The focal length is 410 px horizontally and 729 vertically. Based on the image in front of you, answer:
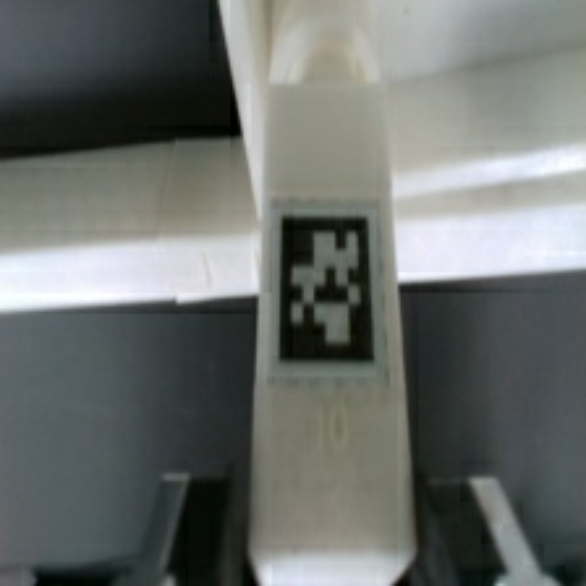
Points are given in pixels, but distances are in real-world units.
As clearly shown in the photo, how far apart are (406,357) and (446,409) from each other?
4.8 cm

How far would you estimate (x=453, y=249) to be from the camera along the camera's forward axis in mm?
149

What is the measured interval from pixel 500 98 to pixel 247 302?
13.0cm

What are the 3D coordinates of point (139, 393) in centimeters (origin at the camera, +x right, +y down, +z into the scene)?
(-10.0, 3.8, 26.5)

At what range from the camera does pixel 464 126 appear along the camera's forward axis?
0.143 metres

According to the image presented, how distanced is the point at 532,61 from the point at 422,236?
0.052 m

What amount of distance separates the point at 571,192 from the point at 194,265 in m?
0.131

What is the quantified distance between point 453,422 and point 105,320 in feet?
0.714

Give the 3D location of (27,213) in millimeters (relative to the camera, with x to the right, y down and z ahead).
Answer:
(-105, -16, 161)

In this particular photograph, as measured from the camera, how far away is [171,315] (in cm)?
22.6

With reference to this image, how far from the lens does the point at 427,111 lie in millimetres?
148

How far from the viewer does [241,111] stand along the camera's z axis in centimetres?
12.5

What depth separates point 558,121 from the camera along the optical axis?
0.459ft

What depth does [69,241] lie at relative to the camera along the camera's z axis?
0.154 meters

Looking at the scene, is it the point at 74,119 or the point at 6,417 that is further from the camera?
the point at 6,417

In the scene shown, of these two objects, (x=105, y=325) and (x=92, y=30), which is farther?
(x=105, y=325)

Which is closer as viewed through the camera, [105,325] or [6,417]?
[105,325]

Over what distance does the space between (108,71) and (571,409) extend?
283mm

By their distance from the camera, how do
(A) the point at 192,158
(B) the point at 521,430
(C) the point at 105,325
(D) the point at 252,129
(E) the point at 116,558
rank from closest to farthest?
(D) the point at 252,129, (A) the point at 192,158, (C) the point at 105,325, (B) the point at 521,430, (E) the point at 116,558

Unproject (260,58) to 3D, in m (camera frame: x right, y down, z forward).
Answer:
(-0.011, -0.038, 0.121)

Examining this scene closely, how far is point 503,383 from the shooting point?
0.823 feet

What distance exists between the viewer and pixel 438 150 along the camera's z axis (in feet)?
0.462

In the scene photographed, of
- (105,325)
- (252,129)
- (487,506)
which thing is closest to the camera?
(487,506)
